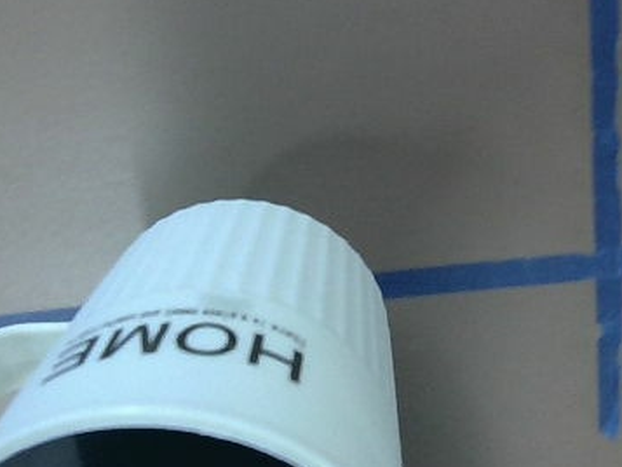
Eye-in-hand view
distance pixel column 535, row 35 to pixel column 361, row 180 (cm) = 7
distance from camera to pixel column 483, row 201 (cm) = 27
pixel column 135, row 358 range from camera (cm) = 13
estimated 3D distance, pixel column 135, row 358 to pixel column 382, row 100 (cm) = 16
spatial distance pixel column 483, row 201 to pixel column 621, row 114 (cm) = 5
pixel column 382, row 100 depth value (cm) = 27
